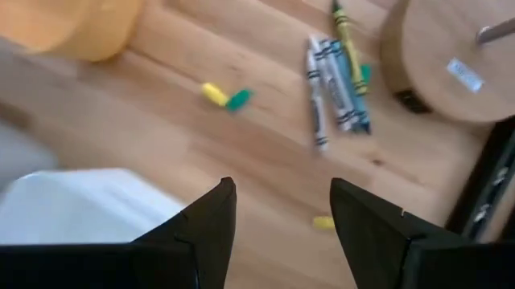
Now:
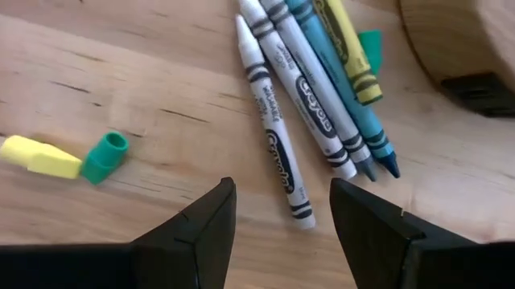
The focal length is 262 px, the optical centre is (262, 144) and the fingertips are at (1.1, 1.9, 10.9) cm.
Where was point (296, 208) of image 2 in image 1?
[318, 139]
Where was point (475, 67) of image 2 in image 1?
[405, 87]
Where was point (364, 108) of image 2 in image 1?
[357, 98]
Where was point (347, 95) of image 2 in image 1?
[350, 90]
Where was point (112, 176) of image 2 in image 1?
[239, 108]
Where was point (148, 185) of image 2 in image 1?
[253, 116]
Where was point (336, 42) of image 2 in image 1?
[349, 67]
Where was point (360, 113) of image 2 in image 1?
[355, 100]
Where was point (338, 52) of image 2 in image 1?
[349, 71]
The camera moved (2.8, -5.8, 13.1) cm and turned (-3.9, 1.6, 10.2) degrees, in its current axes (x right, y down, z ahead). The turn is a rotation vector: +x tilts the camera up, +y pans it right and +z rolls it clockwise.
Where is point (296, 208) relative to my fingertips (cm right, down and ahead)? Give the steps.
Same point in image 1: (318, 139)
Lens distortion: small
With the camera's turn undone = (318, 139) rotated by (3.9, -1.6, -10.2) degrees = (307, 112)
Shift in y = 112 − 208 = -96 px
Pixels from centre = 112 − 144 = -32 px
Depth = (focal length × move down − pixels from centre × move ahead) / shift = (262 × (-5.8) − (-32) × 13.1) / (-96) = (-1519.6 − (-419.2)) / (-96) = -1100.4 / (-96) = 11.5 cm
Right of the camera = (x − centre x) × depth / focal length = (296 − 262) × 11.5 / 262 = 1.5 cm
Down from the camera = (y − centre y) × depth / focal length = (208 − 144) × 11.5 / 262 = 2.8 cm
From the fingertips = (right, down, depth) − fingertips = (1.5, 2.8, 11.5) − (1.1, 1.9, 10.9) = (0.4, 0.9, 0.6) cm
Between the fingers? maybe
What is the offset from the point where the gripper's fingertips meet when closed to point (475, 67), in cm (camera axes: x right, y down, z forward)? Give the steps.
Same point in image 1: (405, 87)
Lens distortion: small
With the camera's turn undone = (405, 87) rotated by (3.9, -1.6, -10.2) degrees = (385, 45)
Shift in x = 385 − 475 = -90 px
Pixels from centre = 385 − 262 = 123 px
Depth = (focal length × move right − pixels from centre × move ahead) / shift = (262 × 2.8 − 123 × 13.1) / (-90) = (733.6 − 1611.3) / (-90) = -877.7 / (-90) = 9.8 cm
Right of the camera = (x − centre x) × depth / focal length = (475 − 262) × 9.8 / 262 = 8.0 cm
Down from the camera = (y − centre y) × depth / focal length = (67 − 144) × 9.8 / 262 = -2.9 cm
From the fingertips = (right, down, depth) − fingertips = (8.0, -2.9, 9.8) − (1.1, 1.9, 10.9) = (6.9, -4.8, -1.1) cm
Between the fingers? no
